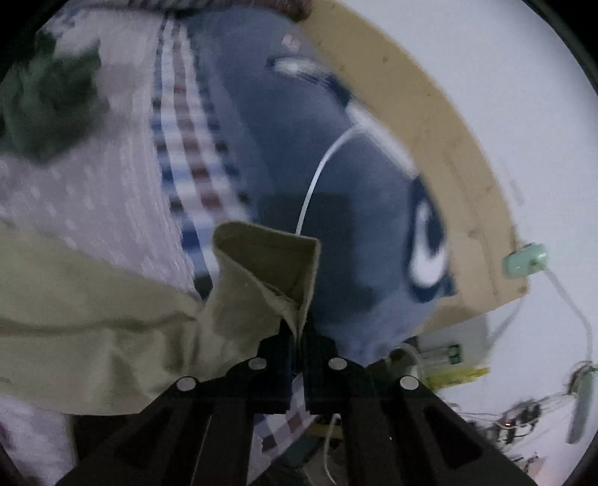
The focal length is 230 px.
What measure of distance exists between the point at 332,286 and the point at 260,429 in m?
0.18

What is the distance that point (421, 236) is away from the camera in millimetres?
245

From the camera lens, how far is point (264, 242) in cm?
13.7

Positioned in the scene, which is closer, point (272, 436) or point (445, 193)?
point (272, 436)

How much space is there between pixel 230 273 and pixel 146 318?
97 millimetres

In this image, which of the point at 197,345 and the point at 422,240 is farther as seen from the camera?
the point at 422,240

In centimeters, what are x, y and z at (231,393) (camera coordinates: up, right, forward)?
(-4.2, -2.0, 6.2)

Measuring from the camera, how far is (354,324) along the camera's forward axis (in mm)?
219

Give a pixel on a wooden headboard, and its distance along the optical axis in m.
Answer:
[441, 142], 0.402 m

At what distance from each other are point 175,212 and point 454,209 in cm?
52.7

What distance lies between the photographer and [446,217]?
1.417 ft

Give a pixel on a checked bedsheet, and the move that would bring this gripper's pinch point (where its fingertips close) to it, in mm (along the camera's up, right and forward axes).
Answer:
[194,150], offset (187, -140, 145)

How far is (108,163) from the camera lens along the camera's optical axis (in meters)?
0.18

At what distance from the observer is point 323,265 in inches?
8.83

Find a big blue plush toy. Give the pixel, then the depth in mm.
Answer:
[351,224], 228 mm

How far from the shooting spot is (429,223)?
261mm

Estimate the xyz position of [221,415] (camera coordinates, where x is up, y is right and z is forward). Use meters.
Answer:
(-0.044, -0.021, 0.052)

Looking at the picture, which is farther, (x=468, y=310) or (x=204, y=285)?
(x=468, y=310)

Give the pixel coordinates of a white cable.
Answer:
(314, 179)

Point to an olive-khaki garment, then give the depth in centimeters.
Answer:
(112, 329), 13.4 centimeters

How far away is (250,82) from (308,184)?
22.7 cm

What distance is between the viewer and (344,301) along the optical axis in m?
0.22
